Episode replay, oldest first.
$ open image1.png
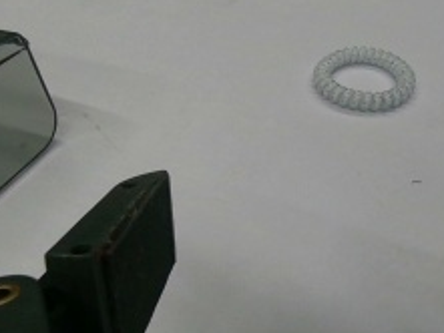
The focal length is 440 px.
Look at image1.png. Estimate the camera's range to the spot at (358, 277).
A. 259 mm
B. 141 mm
B
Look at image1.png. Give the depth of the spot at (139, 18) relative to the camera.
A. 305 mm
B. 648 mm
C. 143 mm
A
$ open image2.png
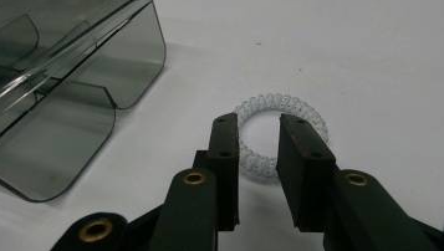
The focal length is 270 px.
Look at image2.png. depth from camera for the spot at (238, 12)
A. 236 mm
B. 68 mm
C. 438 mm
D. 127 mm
A
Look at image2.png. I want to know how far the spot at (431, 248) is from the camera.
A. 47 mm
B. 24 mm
A
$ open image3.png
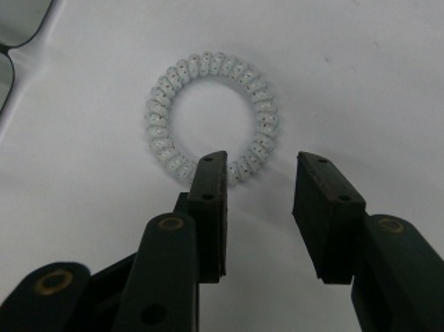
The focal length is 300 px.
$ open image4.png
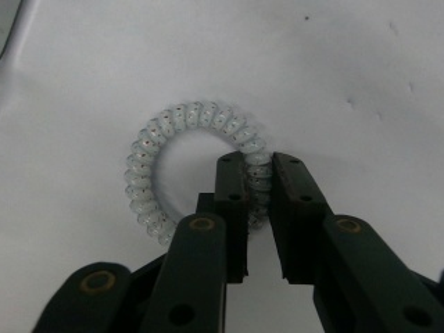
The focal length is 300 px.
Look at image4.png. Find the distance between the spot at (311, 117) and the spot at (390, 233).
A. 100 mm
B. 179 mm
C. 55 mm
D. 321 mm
C
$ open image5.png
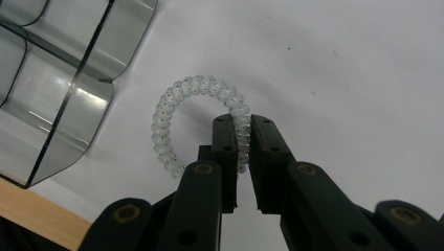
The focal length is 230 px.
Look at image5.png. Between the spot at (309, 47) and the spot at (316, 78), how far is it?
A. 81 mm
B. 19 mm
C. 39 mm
B
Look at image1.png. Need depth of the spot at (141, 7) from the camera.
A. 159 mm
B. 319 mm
B
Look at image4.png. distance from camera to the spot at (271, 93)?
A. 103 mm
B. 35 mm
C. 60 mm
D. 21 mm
A
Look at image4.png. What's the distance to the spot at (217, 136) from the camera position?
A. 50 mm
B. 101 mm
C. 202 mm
B
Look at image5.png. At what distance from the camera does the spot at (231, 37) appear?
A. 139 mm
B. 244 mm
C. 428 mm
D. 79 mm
A
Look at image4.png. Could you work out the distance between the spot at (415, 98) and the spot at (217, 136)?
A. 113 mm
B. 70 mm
B
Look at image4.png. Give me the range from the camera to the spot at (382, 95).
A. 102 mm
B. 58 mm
A
